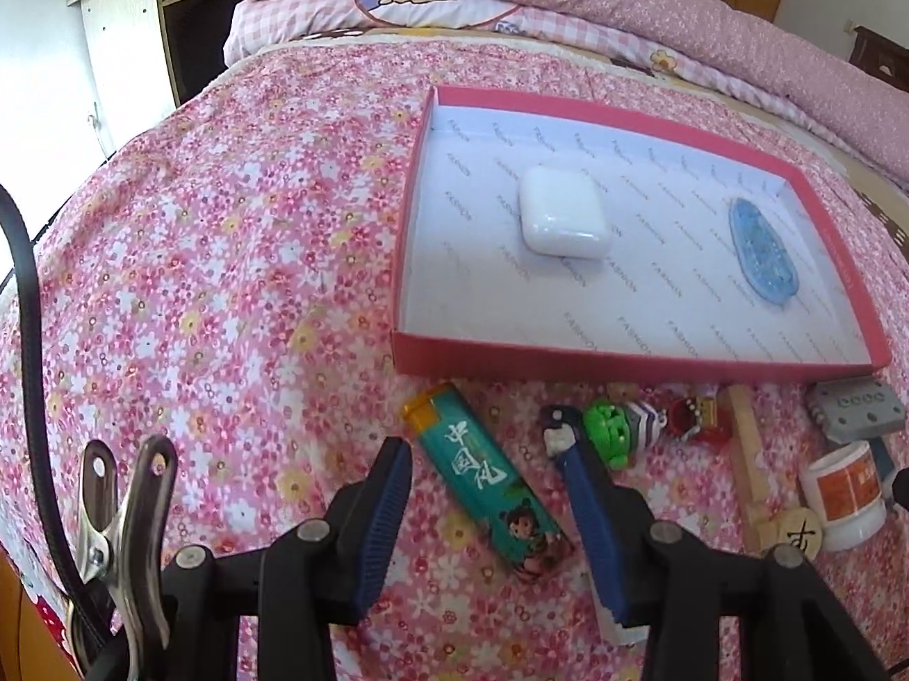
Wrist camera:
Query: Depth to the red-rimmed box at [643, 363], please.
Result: 14.7 centimeters
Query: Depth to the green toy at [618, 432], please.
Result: 14.7 centimeters
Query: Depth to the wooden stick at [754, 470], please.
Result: 15.0 centimeters
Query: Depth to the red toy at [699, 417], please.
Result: 15.2 centimeters
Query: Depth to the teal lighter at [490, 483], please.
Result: 13.9 centimeters
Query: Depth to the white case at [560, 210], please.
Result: 19.0 centimeters
